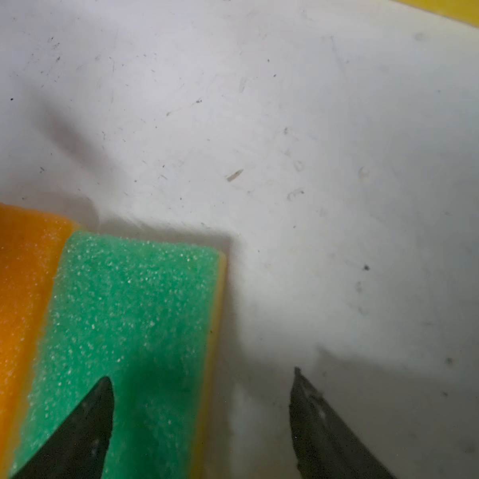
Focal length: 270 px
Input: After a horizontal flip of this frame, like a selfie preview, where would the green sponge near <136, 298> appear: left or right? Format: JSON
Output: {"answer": "right"}
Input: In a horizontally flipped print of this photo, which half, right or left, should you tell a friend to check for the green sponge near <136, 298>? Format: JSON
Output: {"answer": "right"}
